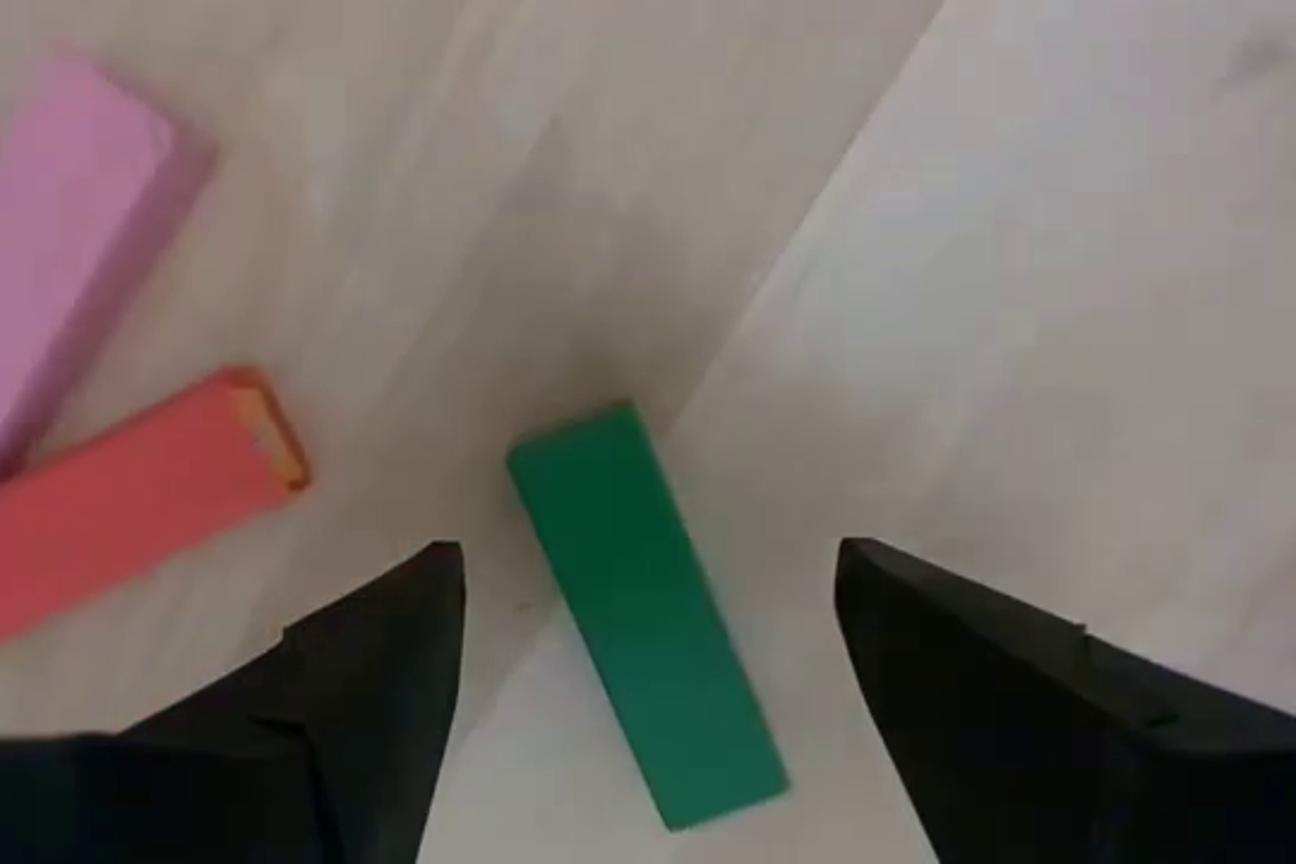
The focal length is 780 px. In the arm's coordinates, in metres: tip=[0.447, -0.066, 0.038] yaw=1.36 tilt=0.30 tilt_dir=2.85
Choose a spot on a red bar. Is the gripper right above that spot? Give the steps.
Red bar: pixel (73, 519)
Spot straight below the gripper: (628, 528)
Error right in the picture ≈ -0.096 m
Error up in the picture ≈ 0.003 m
Picture right, in the arm's axes = (cos(yaw), sin(yaw)) = (cos(1.36), sin(1.36)) = (0.209, 0.978)
Picture up, in the arm's axes = (-sin(yaw), cos(yaw)) = (-0.978, 0.209)
Move = error right * picture right + error up * picture up = -0.096 * (0.209, 0.978) + 0.003 * (-0.978, 0.209) = (-0.023, -0.093) m
New position = tip + move = (0.447, -0.066) + (-0.023, -0.093) = (0.424, -0.159) m
Distance to move = sqrt((-0.023)^2 + (-0.093)^2) = 0.096 m
Lined up (within 0.02 m)? 0.096 >= 0.02, so no
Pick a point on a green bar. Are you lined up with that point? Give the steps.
Green bar: pixel (644, 610)
Spot straight below the gripper: (628, 528)
Error right in the picture ≈ 0.003 m
Error up in the picture ≈ -0.016 m
Picture right, in the arm's axes = (cos(yaw), sin(yaw)) = (cos(1.36), sin(1.36)) = (0.209, 0.978)
Picture up, in the arm's axes = (-sin(yaw), cos(yaw)) = (-0.978, 0.209)
Move = error right * picture right + error up * picture up = 0.003 * (0.209, 0.978) + (-0.016) * (-0.978, 0.209) = (0.016, 0.000) m
New position = tip + move = (0.447, -0.066) + (0.016, 0.000) = (0.463, -0.066) m
Distance to move = sqrt(0.016^2 + 0.000^2) = 0.016 m
Lined up (within 0.02 m)? 0.016 < 0.02, so yes
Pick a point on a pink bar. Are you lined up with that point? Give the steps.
Pink bar: pixel (15, 272)
Spot straight below the gripper: (628, 528)
Error right in the picture ≈ -0.108 m
Error up in the picture ≈ 0.045 m
Picture right, in the arm's axes = (cos(yaw), sin(yaw)) = (cos(1.36), sin(1.36)) = (0.209, 0.978)
Picture up, in the arm's axes = (-sin(yaw), cos(yaw)) = (-0.978, 0.209)
Move = error right * picture right + error up * picture up = -0.108 * (0.209, 0.978) + 0.045 * (-0.978, 0.209) = (-0.067, -0.096) m
New position = tip + move = (0.447, -0.066) + (-0.067, -0.096) = (0.380, -0.162) m
Distance to move = sqrt((-0.067)^2 + (-0.096)^2) = 0.117 m
Lined up (within 0.02 m)? 0.117 >= 0.02, so no
